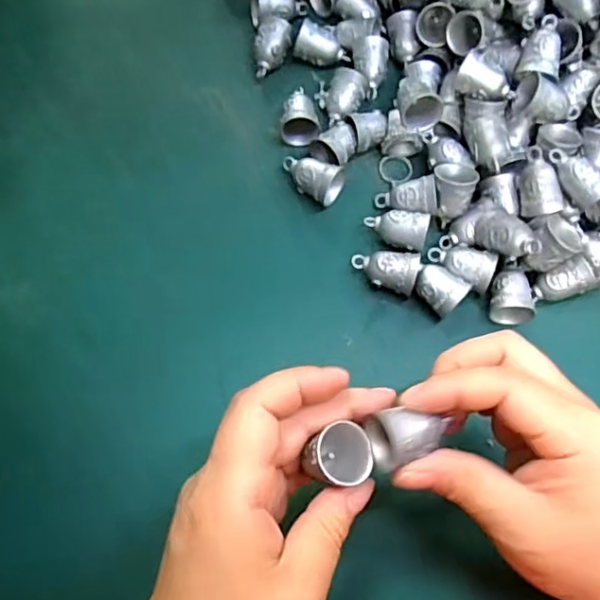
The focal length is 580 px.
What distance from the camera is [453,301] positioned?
0.32 m

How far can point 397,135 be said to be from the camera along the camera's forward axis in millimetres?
349

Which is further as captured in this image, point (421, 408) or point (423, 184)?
point (423, 184)

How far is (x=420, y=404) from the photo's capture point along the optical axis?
0.23m

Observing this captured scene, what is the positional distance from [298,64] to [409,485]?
0.933 feet

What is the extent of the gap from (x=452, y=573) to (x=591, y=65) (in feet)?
0.97

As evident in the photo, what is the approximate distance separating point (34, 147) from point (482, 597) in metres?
0.36

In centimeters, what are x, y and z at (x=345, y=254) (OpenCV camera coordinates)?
(2.7, -2.7, 34.3)

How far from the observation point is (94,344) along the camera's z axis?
328 mm

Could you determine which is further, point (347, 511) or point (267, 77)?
point (267, 77)

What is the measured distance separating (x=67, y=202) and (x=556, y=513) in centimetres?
30.5

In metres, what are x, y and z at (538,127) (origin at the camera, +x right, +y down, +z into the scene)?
(0.143, -0.103, 0.343)

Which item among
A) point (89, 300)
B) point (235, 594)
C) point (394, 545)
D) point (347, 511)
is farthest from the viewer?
point (89, 300)

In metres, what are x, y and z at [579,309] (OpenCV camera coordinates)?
(0.166, 0.006, 0.341)

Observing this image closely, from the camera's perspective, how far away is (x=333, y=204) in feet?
1.16

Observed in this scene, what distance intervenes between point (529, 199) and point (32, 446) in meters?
0.31

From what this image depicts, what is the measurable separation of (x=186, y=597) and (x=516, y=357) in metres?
0.16

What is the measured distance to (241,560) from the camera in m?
0.19

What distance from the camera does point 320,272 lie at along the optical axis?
0.34 m

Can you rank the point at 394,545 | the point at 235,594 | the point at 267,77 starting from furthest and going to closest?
the point at 267,77, the point at 394,545, the point at 235,594

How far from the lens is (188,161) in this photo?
0.36 m

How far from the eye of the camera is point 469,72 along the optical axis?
0.34 meters
